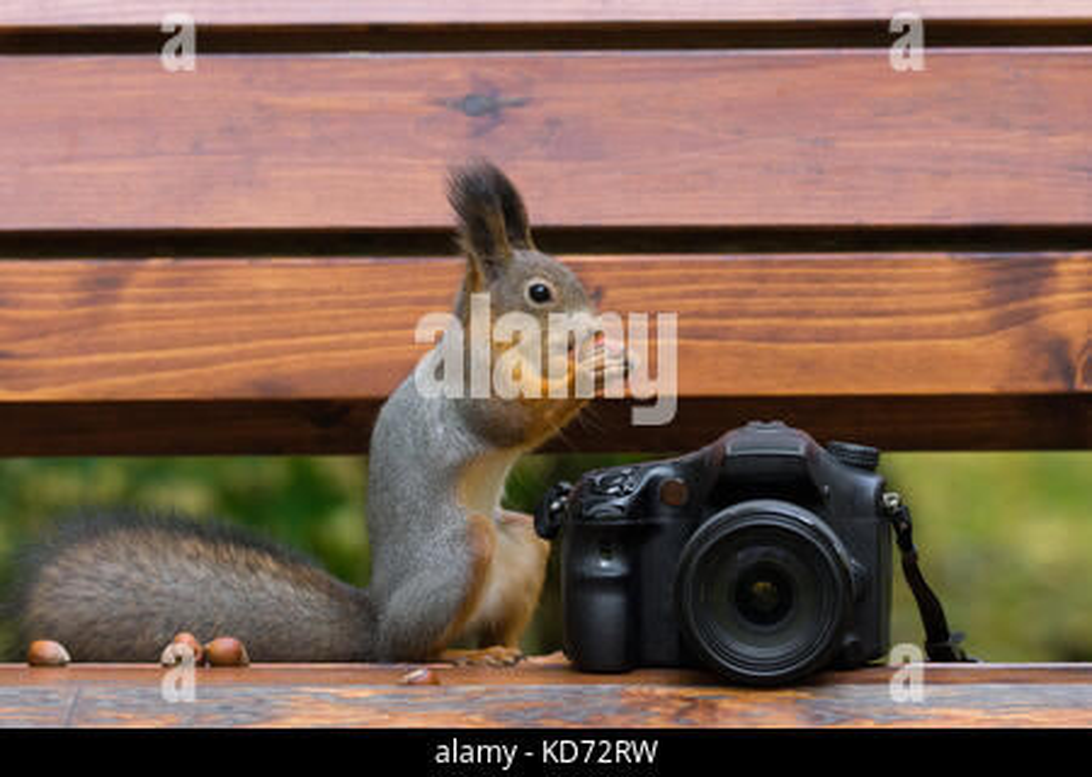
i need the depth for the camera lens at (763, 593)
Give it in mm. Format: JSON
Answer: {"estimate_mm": 959}
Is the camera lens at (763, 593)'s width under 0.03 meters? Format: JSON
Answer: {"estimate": false}
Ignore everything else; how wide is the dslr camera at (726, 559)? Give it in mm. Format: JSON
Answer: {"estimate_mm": 135}
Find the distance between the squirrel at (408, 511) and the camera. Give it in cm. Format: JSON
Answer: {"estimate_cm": 103.8}
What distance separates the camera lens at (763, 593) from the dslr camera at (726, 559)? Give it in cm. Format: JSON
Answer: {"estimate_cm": 2.5}
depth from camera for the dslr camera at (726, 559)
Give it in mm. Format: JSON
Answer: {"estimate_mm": 946}
